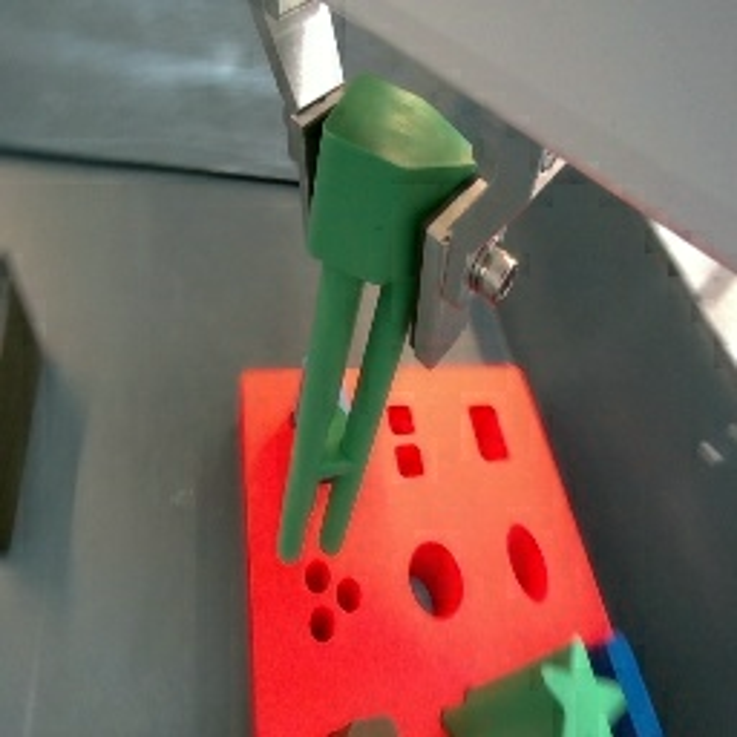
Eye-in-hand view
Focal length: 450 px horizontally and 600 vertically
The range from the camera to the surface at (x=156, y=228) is 416 mm.
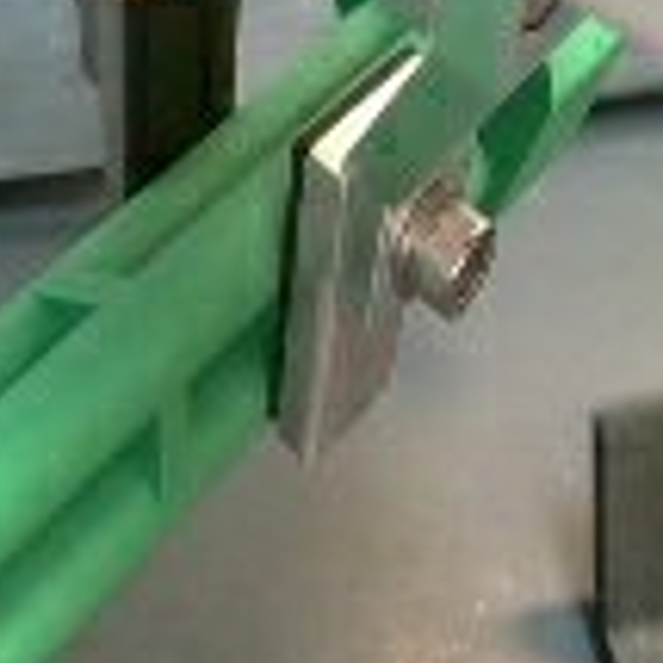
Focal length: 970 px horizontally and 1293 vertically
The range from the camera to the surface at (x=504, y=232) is 325 mm.
